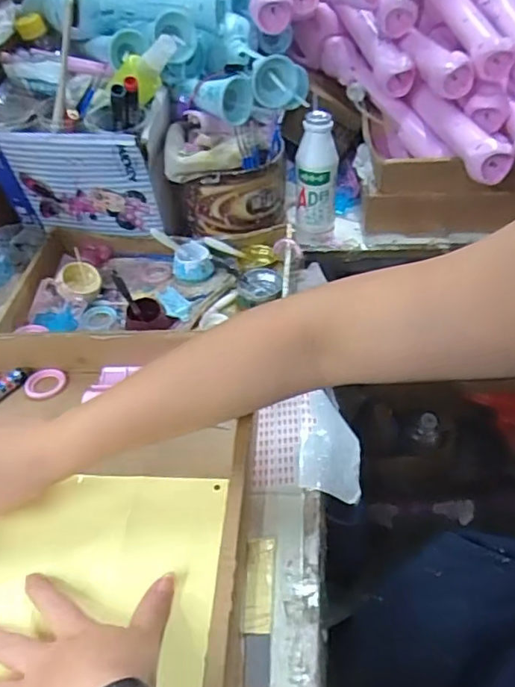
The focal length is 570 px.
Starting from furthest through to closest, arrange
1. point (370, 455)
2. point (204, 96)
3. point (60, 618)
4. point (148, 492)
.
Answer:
1. point (370, 455)
2. point (204, 96)
3. point (148, 492)
4. point (60, 618)

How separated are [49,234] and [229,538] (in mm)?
447

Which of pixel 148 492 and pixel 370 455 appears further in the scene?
pixel 370 455

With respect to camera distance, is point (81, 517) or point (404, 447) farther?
point (404, 447)

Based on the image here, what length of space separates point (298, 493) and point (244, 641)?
11.8 centimetres

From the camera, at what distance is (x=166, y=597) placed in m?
0.392

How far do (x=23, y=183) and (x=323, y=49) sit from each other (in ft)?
1.462

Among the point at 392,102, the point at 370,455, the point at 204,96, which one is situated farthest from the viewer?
the point at 370,455

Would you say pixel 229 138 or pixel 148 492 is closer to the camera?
pixel 148 492

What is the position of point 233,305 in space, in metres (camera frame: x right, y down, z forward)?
(-0.026, -0.042, 0.625)

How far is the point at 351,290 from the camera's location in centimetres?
37.0

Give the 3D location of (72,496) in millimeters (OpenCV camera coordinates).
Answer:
(-146, 121, 461)

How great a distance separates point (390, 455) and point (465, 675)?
0.652 metres

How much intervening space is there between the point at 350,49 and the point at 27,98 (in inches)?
17.01

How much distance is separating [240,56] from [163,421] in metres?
0.447

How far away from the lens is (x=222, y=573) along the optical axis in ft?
1.191

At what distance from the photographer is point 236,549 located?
37.9 cm

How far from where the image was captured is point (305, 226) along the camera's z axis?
71.7cm

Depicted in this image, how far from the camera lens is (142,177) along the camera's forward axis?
612 millimetres

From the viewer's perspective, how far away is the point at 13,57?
0.622 m

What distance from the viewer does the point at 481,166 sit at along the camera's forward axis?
596 millimetres

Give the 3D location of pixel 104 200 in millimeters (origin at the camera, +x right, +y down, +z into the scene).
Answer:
(-170, -159, 639)

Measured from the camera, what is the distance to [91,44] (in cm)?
66.1
